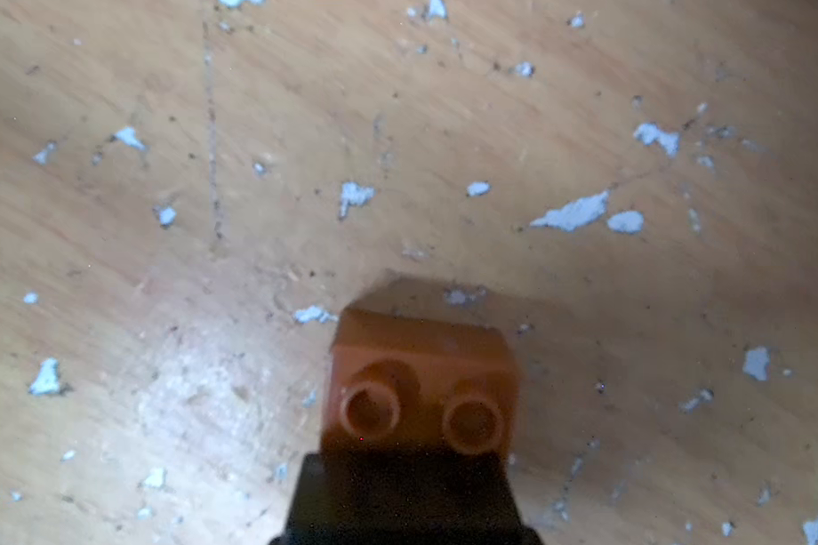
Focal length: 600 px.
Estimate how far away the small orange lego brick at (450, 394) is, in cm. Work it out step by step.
Real size ≈ 2.9 cm
Edges: (331, 378), (516, 404)
Size in the image = √((516 - 331)² + (404 - 378)²) = 187 px
Distance = focal length · real size / size in the image = 600 · 2.9 / 187 = 9.3 cm
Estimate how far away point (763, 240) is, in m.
0.113
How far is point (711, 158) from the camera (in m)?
0.111
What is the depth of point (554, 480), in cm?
12.0
